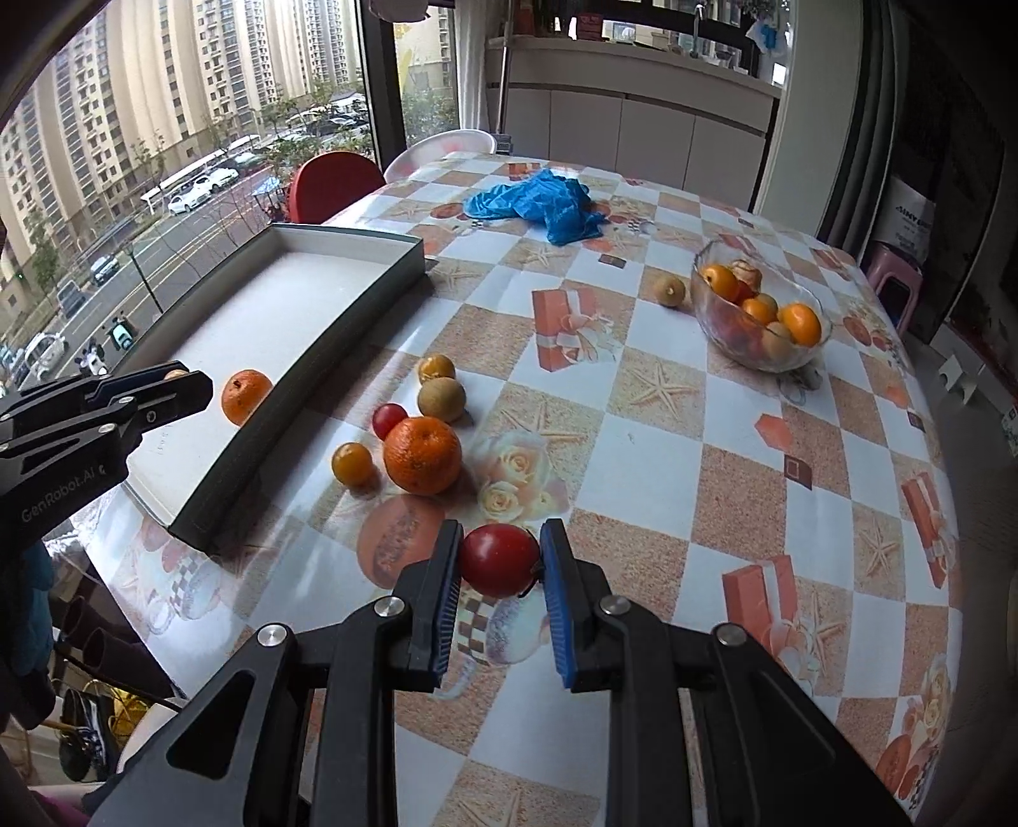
Range to the blue cloth at [549, 199]?
[a] 59 mm
[b] 107 mm
[c] 195 mm
[d] 355 mm
Answer: d
In this image, which is closer: the red tomato at [496, 555] or the orange at [422, 451]?
[a] the red tomato
[b] the orange
Answer: a
How wide is the orange at [422, 451] from the gripper's point of view?
[a] 37 mm
[b] 23 mm
Answer: a
